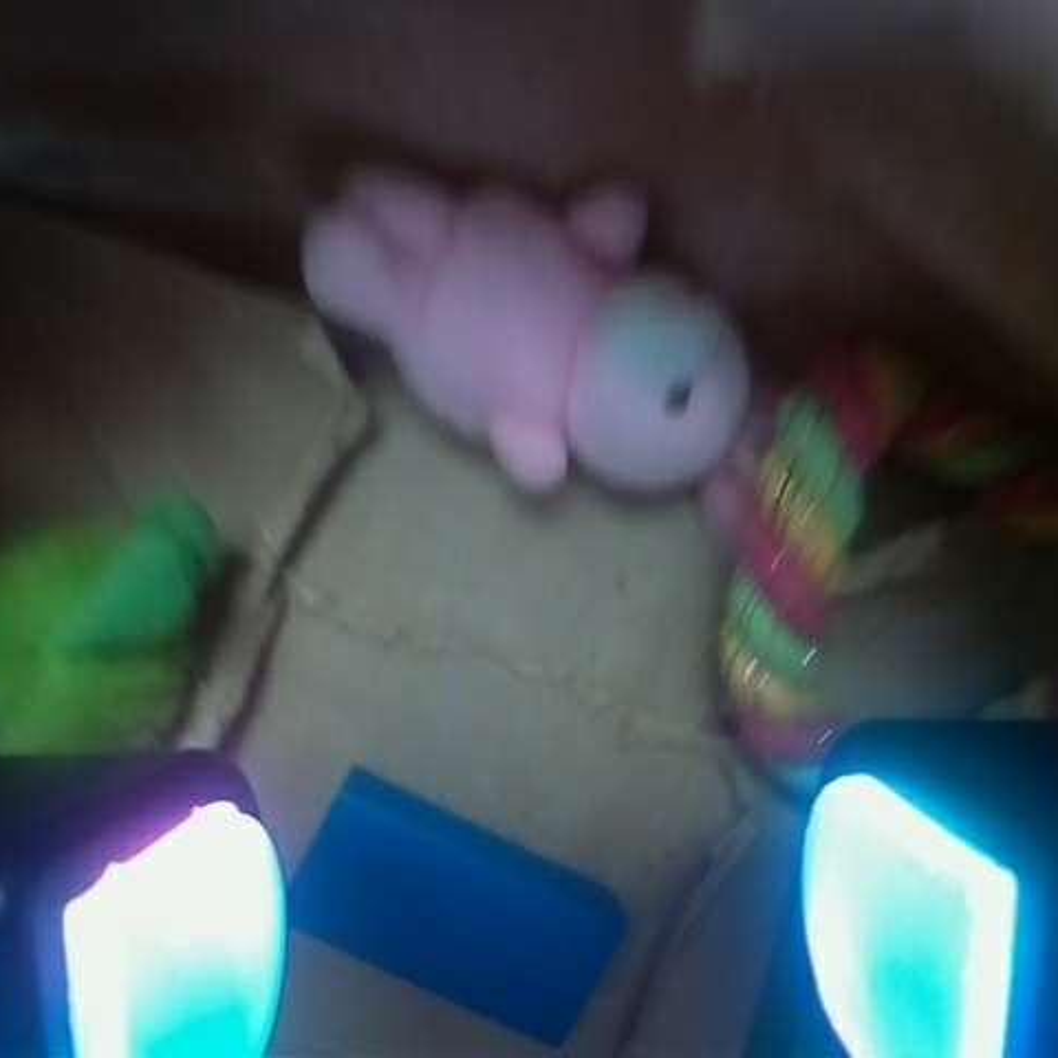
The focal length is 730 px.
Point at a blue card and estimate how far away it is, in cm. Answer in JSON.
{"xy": [459, 924], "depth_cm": 14.0}
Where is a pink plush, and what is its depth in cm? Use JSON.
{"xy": [543, 340], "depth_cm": 12.3}
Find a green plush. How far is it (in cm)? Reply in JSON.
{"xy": [49, 640], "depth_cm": 11.0}
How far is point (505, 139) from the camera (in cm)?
11.9
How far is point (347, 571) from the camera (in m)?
0.15
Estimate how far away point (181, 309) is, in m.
0.15
